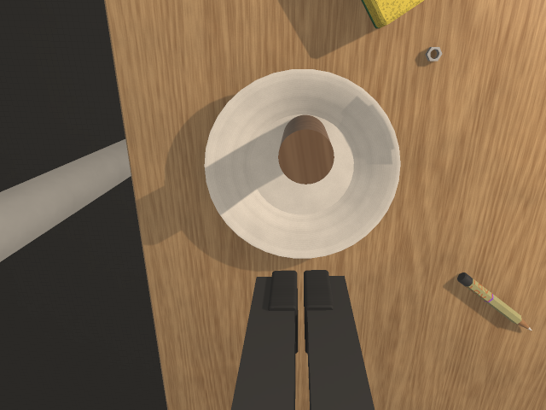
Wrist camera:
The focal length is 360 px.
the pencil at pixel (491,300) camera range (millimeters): 320
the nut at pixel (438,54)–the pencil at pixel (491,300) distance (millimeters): 227
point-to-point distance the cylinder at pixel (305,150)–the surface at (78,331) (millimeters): 1480
